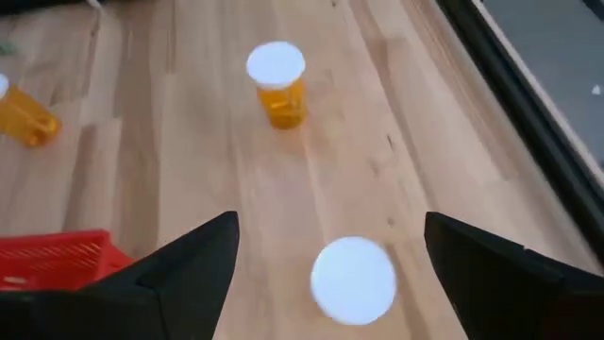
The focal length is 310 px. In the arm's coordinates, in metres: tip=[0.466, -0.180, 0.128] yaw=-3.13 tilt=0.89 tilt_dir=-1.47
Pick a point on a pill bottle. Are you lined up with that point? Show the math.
Pill bottle: pixel (352, 281)
Going straight down, the gripper lands at: (341, 266)
Offset right in the image: about 0.006 m
Offset up in the image: about -0.008 m
Image right, in the arm's axes = (cos(yaw), sin(yaw)) = (cos(-3.13), sin(-3.13)) = (-1.000, -0.012)
Image up, in the arm's axes = (-sin(yaw), cos(yaw)) = (0.012, -1.000)
Move = offset right * image right + offset up * image up = 0.006 * (-1.000, -0.012) + (-0.008) * (0.012, -1.000) = (-0.006, 0.008) m
Target = tip + move = (0.466, -0.180) + (-0.006, 0.008) = (0.460, -0.172) m
Length of the move = sqrt((-0.006)^2 + 0.008^2) = 0.010 m
Lined up (within 0.02 m)? 0.010 < 0.02, so yes
